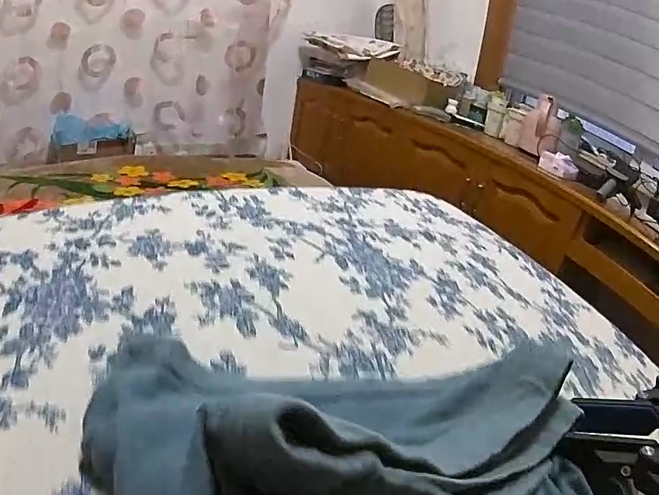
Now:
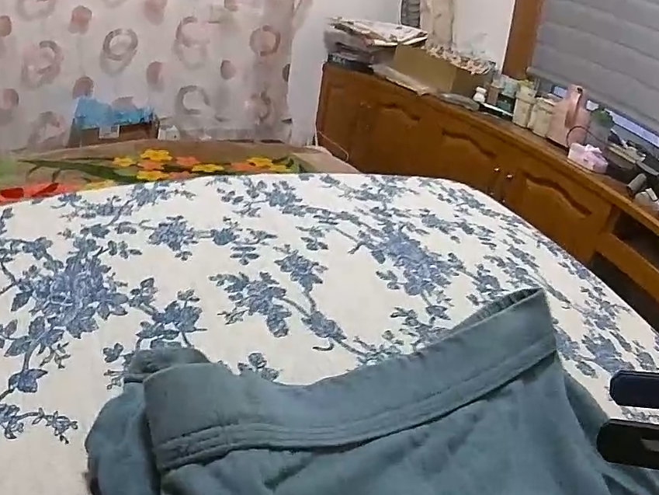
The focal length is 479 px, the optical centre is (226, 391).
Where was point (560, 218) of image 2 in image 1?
[529, 225]
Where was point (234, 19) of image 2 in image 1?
[209, 34]
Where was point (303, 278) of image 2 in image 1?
[271, 285]
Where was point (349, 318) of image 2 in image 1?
[313, 320]
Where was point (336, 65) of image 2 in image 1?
[310, 80]
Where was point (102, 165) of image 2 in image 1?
[81, 181]
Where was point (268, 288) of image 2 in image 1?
[237, 294]
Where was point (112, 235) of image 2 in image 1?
[93, 248]
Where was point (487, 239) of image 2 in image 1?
[448, 246]
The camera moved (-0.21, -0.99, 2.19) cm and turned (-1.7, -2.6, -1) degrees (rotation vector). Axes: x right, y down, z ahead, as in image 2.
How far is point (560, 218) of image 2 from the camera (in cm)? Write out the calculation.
Match in image 1: (529, 225)
Lens distortion: too large to triangulate
Depth by eye ≈ 106.8 cm
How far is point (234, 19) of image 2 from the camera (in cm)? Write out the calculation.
Match in image 1: (209, 34)
Lens distortion: too large to triangulate
Depth by eye ≈ 155.3 cm
